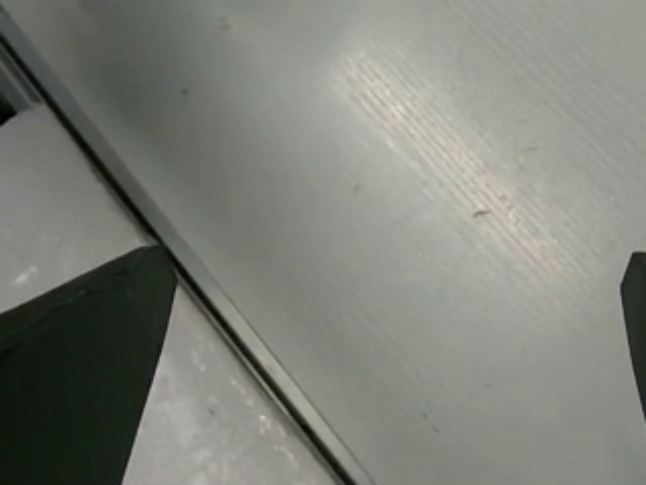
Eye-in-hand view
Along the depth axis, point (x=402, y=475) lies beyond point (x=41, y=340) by 219 millimetres.
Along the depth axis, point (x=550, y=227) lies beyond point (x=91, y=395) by 204 millimetres.
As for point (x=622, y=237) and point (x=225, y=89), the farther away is point (x=225, y=89).
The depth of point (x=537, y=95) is 342 millimetres.
